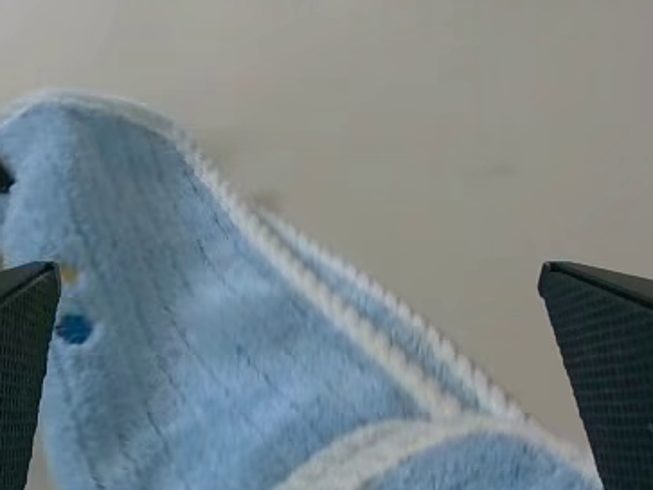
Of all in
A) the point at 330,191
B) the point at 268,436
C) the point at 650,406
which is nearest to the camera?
the point at 650,406

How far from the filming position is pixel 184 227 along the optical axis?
0.278m

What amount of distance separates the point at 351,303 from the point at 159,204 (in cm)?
8.9

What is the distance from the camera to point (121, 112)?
27.8cm

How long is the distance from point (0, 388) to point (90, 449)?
150 millimetres

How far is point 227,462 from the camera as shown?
0.204 metres

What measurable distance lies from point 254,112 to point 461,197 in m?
0.125

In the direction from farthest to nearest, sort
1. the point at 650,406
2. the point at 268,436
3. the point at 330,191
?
the point at 330,191, the point at 268,436, the point at 650,406

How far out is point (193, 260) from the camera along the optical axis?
0.874ft

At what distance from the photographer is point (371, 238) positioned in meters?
0.275

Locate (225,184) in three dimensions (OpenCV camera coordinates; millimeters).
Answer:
(-43, -26, 299)

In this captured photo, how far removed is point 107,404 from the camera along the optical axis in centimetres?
22.2

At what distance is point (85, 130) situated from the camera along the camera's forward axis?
261 millimetres

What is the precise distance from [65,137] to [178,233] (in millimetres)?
57

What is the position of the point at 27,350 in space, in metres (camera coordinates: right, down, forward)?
(-0.038, 0.013, 0.086)

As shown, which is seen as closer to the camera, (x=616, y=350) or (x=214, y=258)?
(x=616, y=350)

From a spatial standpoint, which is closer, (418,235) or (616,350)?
(616,350)

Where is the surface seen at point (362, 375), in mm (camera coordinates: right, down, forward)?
(10, 40, 224)

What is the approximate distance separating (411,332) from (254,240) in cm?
7.2

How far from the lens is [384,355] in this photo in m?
0.230

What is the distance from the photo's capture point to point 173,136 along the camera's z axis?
0.299 meters

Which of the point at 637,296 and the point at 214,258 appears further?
the point at 214,258

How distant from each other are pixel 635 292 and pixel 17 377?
0.073 metres
